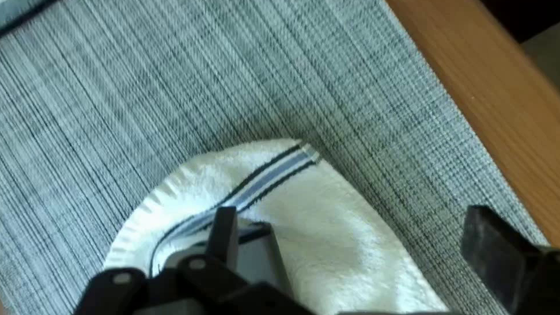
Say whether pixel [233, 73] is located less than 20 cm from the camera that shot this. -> no
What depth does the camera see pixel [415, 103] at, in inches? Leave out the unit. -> 11.2
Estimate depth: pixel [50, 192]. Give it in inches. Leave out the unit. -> 11.4
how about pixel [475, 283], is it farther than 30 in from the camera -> no
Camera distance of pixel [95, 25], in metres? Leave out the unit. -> 0.294
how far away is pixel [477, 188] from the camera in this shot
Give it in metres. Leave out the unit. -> 0.283
